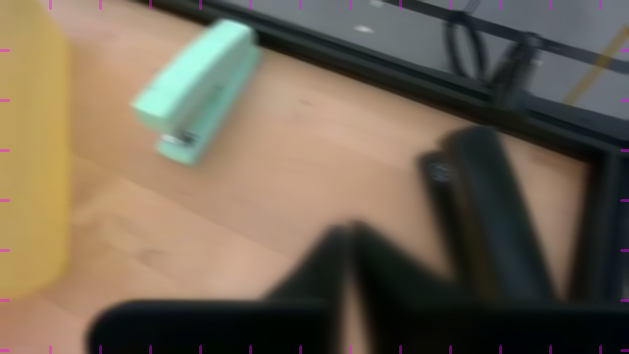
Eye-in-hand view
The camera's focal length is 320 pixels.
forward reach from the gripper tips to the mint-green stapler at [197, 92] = 0.131m
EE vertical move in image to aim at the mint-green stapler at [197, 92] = Up
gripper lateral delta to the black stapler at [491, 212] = 0.087m right
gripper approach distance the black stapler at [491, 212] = 0.062m
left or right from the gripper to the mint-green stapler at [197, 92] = Left
